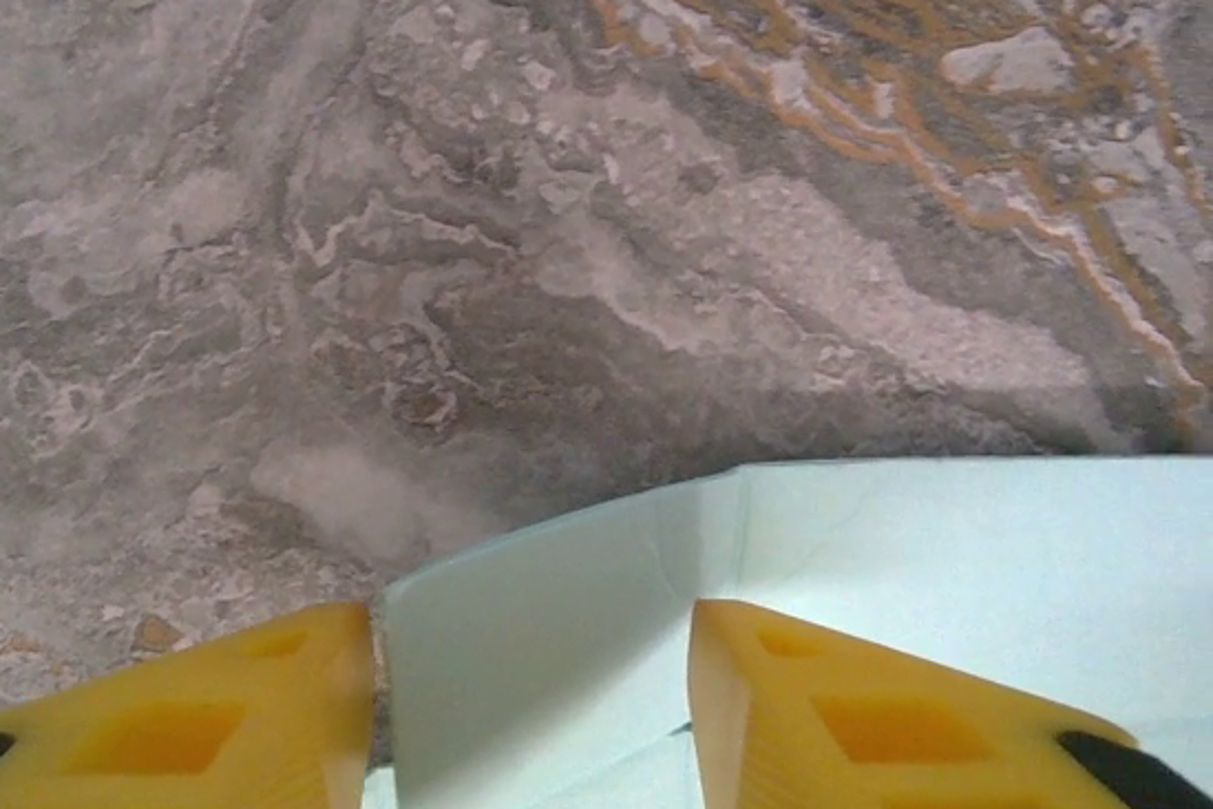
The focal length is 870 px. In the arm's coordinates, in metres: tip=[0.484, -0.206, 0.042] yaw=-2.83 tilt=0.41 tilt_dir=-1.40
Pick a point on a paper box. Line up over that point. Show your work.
Paper box: at (529, 613)
Spot straight below the gripper: (526, 635)
Gap right in the picture ≈ 0.000 m
Gap up in the picture ≈ 0.003 m
Picture right, in the arm's axes = (cos(yaw), sin(yaw)) = (cos(-2.83), sin(-2.83)) = (-0.952, -0.307)
Picture up, in the arm's axes = (-sin(yaw), cos(yaw)) = (0.307, -0.952)
Move = gap right * picture right + gap up * picture up = 0.000 * (-0.952, -0.307) + 0.003 * (0.307, -0.952) = (0.001, -0.003) m
Target = tip + move = (0.484, -0.206) + (0.001, -0.003) = (0.485, -0.209) m
Length of the move = sqrt(0.001^2 + (-0.003)^2) = 0.003 m
Already lined up (within 0.02 m)? 0.003 < 0.02, so yes
